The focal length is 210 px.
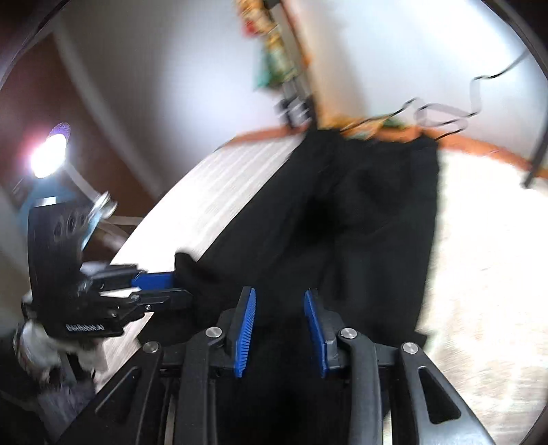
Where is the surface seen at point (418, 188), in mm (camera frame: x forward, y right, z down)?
(174, 144, -49)

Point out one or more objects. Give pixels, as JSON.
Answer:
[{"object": "lamp", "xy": [48, 157]}]

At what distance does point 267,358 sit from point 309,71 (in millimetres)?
414

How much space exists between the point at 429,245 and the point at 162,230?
36.4cm

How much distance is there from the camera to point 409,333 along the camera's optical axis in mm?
113

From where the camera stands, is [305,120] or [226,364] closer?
[226,364]

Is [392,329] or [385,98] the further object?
[385,98]

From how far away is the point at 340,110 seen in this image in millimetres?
342

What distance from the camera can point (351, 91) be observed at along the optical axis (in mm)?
301

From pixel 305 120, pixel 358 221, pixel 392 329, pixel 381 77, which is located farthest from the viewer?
pixel 305 120

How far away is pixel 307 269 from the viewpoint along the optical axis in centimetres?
18.0

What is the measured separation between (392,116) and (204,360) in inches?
16.49

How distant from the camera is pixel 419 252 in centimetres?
14.3

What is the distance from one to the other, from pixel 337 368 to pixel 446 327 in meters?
0.111

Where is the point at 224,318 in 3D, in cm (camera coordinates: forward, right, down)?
(8.7, -2.3, 3.7)

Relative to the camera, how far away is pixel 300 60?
26.9 cm

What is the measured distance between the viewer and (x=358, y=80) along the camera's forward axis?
10.97 inches

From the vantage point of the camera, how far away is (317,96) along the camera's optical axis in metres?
0.326
